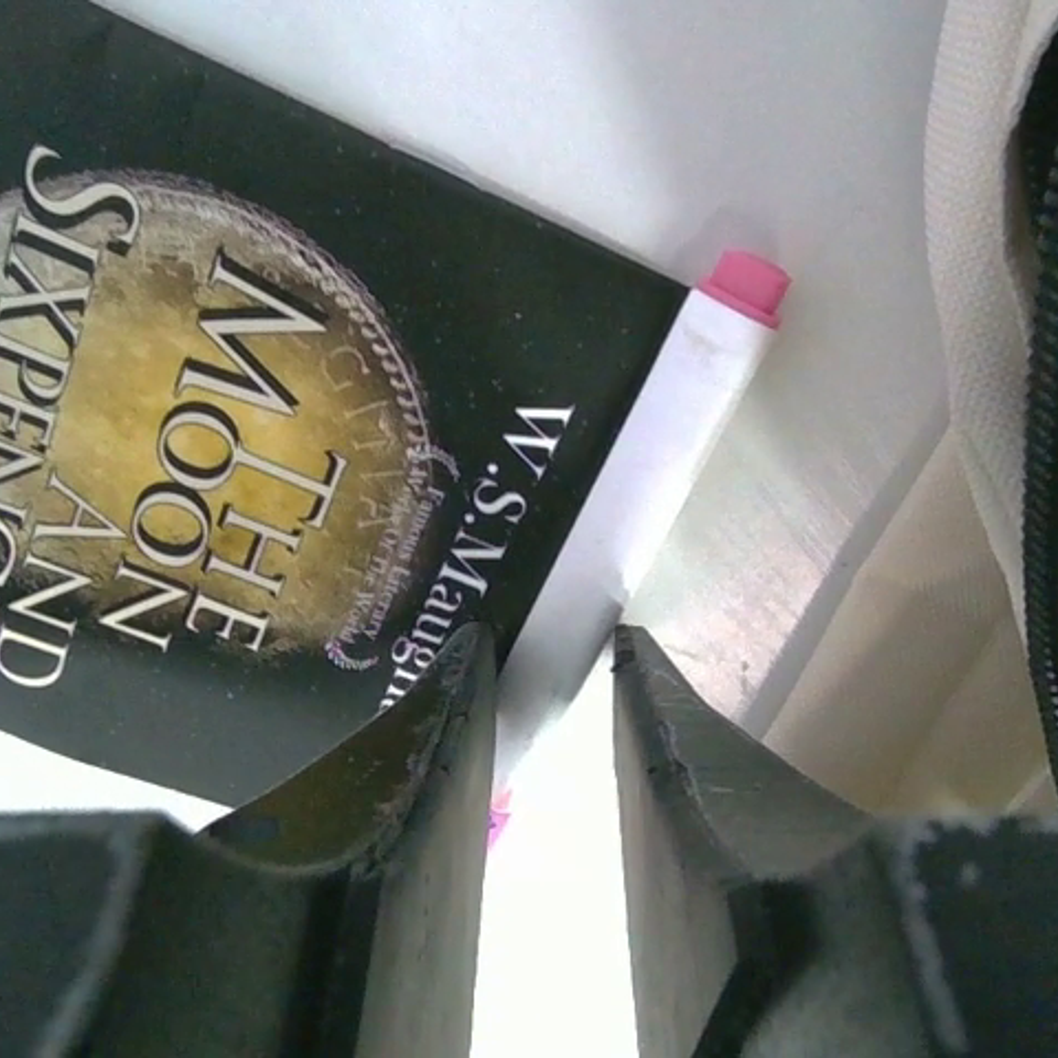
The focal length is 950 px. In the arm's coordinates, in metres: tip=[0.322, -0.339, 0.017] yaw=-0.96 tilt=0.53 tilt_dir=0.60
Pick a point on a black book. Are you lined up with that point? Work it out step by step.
Black book: pixel (126, 391)
Where the gripper would land: (552, 645)
Offset right in the image ≈ -0.059 m
Offset up in the image ≈ 0.041 m
Image right, in the arm's axes = (cos(yaw), sin(yaw)) = (cos(-0.96), sin(-0.96)) = (0.574, -0.819)
Image up, in the arm's axes = (-sin(yaw), cos(yaw)) = (0.819, 0.574)
Move = offset right · image right + offset up · image up = -0.059 · (0.574, -0.819) + 0.041 · (0.819, 0.574) = (0.000, 0.072) m
Target = tip + move = (0.322, -0.339) + (0.000, 0.072) = (0.322, -0.267) m
Distance to move = √(0.000² + 0.072²) = 0.072 m
Lined up (within 0.02 m)? 0.072 ≥ 0.02, so no
